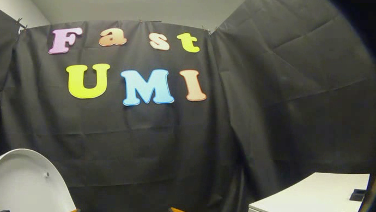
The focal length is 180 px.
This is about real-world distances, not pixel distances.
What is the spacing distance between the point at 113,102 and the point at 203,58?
86.2cm

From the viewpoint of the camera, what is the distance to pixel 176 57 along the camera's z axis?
1.412m

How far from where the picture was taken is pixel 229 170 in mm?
1196

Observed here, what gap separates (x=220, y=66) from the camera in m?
1.457

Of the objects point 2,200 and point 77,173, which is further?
point 77,173

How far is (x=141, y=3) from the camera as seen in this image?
81.67 inches

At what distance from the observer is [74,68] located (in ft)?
3.427

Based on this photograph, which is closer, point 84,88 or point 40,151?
point 40,151

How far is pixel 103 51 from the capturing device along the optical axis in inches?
47.24

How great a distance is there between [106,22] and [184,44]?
0.718 m

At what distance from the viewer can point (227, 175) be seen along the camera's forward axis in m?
1.186

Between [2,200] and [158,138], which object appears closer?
[2,200]

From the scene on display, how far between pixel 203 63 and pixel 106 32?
0.838m

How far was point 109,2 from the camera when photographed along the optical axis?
6.495 ft

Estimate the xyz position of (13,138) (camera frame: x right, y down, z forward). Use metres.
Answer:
(-0.992, 0.176, 0.652)

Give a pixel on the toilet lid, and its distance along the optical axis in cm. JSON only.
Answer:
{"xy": [24, 193], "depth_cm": 23.3}

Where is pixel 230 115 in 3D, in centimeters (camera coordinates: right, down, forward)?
(31.3, 6.8, 127.7)

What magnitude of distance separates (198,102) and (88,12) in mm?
2225
